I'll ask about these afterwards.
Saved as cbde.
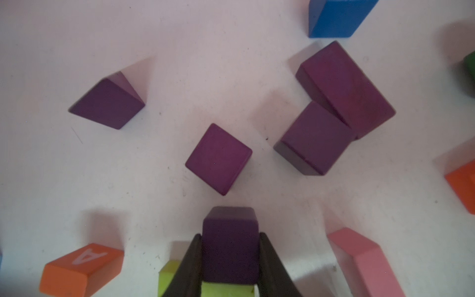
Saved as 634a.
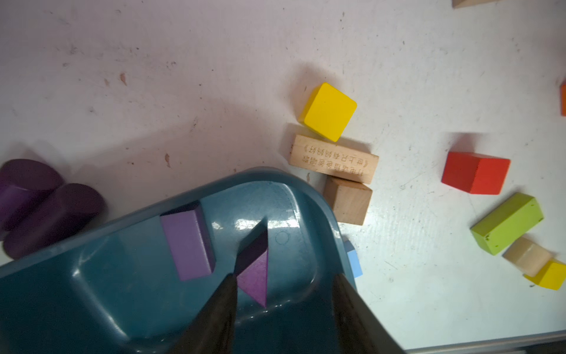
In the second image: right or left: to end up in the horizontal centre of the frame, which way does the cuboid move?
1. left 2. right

2

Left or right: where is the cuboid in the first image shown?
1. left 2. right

2

